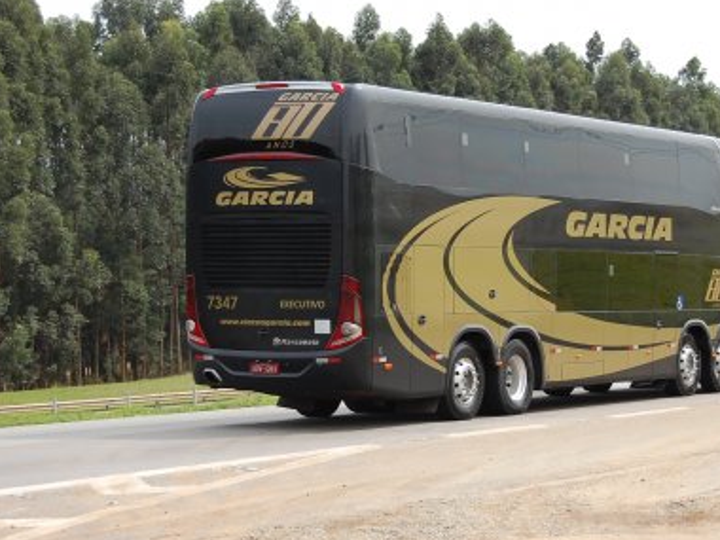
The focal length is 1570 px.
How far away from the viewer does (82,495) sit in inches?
527

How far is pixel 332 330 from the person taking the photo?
1999cm

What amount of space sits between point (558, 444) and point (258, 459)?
3481 mm

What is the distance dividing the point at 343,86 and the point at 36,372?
157 ft

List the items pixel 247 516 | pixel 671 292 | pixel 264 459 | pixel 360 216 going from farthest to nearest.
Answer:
pixel 671 292 → pixel 360 216 → pixel 264 459 → pixel 247 516

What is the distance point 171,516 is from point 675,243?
651 inches

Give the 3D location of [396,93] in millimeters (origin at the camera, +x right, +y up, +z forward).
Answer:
(489, 2330, 20796)

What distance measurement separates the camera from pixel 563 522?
11.3 m

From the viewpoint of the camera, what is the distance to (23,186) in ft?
207

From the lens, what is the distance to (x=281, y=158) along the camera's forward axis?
20.2m

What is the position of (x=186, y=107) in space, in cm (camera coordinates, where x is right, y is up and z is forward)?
(-799, 752, 7286)

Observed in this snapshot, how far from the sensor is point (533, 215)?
2327cm

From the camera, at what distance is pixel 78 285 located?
2589 inches

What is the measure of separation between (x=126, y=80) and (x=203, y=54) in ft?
19.4

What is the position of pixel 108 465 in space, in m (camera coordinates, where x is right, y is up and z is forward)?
(-2.52, -1.96, 15.92)

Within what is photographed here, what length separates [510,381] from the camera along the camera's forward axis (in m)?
23.0

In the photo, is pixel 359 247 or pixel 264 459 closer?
pixel 264 459

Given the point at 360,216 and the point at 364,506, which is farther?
the point at 360,216

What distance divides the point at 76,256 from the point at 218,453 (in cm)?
5021

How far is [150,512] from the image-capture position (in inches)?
483

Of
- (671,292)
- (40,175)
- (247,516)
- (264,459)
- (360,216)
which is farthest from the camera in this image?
(40,175)

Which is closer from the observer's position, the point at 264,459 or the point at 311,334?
the point at 264,459

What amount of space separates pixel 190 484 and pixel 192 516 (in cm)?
221
